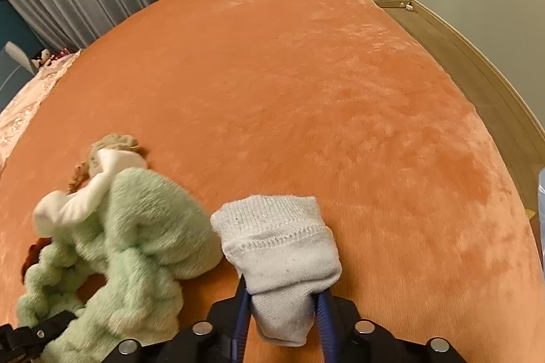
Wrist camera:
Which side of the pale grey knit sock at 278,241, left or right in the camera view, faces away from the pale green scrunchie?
right
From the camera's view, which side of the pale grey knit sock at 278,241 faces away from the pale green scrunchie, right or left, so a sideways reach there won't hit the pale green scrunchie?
right
